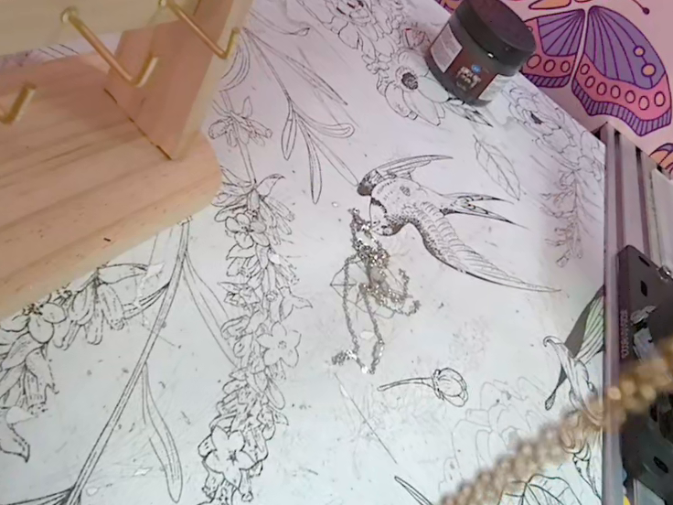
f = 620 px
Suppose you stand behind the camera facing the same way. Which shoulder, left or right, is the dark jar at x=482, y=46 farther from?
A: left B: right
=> A
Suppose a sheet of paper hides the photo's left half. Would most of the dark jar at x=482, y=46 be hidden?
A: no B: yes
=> A
